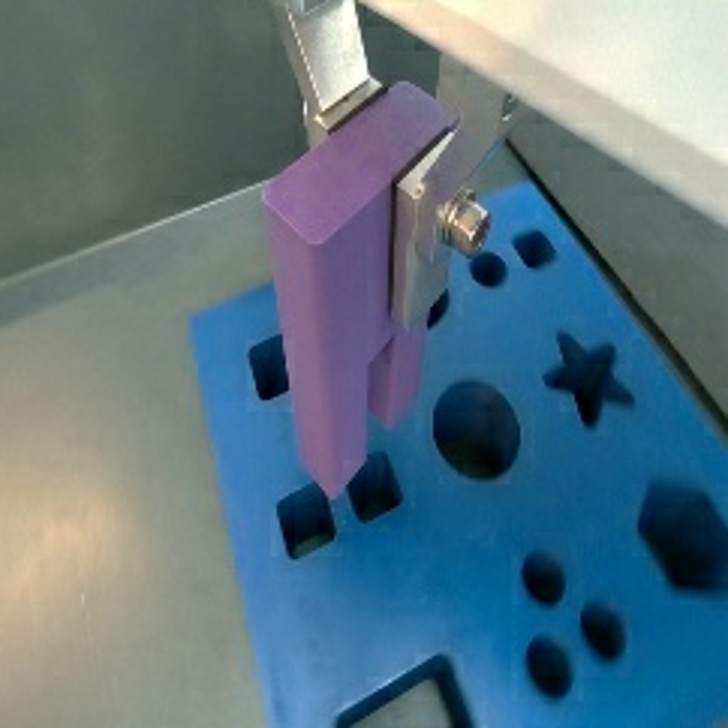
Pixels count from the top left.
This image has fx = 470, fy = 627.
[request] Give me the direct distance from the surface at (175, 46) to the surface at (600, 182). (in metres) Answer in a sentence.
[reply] The vector from the surface at (175, 46) to the surface at (600, 182) has a length of 0.307 m.
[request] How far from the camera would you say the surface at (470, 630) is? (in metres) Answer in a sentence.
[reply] In this image, the depth of the surface at (470, 630) is roughly 0.190 m.
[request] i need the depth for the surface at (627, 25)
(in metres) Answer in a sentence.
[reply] In camera coordinates, the surface at (627, 25) has a depth of 0.061 m.
